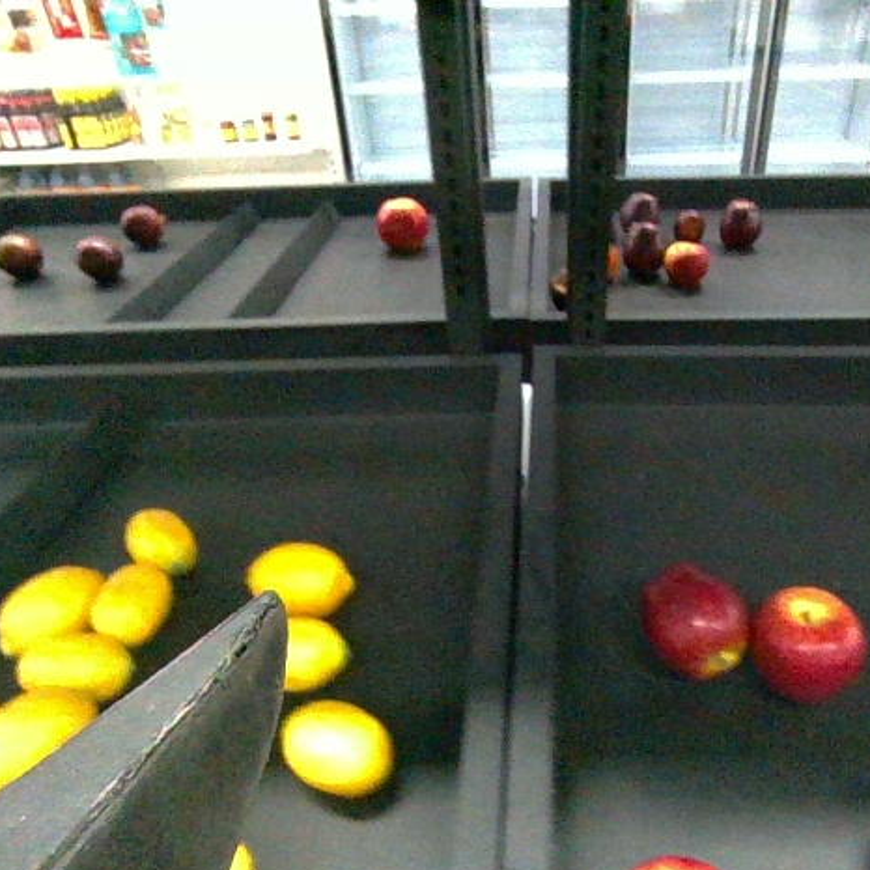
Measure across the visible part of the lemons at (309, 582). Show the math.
Actual span ≈ 8.2 cm
Endpoints: (262, 554), (342, 602)
Span in the image = √((342 − 262)² + (602 − 554)²) = 93 px
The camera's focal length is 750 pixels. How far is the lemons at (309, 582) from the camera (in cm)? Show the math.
Depth = focal length × actual span ÷ span in the image = 750 × 8.2 ÷ 93 = 66.1 cm
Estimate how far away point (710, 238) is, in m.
1.438
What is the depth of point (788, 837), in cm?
47.6
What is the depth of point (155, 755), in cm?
7.0
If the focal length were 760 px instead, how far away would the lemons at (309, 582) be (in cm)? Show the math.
Depth = focal length × actual span ÷ span in the image = 760 × 8.2 ÷ 93 = 67.0 cm
